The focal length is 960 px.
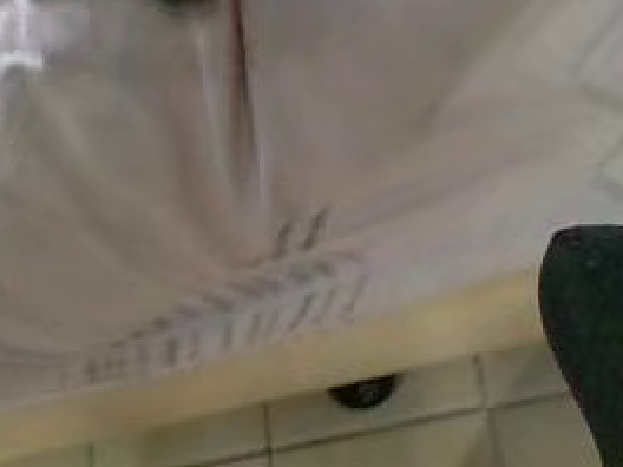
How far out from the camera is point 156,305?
0.418 metres

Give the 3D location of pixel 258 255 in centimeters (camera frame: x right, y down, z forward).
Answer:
(-2.7, 1.1, 46.5)

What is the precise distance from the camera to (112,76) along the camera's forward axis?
33.1 centimetres

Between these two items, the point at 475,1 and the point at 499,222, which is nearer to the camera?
the point at 475,1

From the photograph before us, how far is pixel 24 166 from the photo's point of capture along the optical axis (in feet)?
1.142

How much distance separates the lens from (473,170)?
0.428 meters

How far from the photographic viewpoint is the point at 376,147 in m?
0.410

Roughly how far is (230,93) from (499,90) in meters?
0.111

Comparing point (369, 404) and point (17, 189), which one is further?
point (369, 404)

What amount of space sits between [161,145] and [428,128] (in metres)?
0.117

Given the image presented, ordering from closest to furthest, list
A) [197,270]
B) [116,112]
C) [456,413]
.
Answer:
[116,112], [197,270], [456,413]

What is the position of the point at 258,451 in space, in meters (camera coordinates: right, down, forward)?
(-0.046, 0.180, 0.797)

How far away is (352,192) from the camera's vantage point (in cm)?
43.3

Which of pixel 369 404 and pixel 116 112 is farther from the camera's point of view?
pixel 369 404

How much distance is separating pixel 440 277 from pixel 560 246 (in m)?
0.391

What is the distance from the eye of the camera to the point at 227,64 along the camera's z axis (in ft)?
1.128

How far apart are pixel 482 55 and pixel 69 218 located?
6.71 inches

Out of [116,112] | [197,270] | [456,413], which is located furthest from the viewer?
[456,413]

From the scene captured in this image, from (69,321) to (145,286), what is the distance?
0.114 feet

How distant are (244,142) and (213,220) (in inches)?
1.47

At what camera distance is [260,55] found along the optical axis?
0.354 m

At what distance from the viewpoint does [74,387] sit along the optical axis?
42.6 centimetres

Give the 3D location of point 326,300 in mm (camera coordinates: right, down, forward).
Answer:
(7, 35, 506)
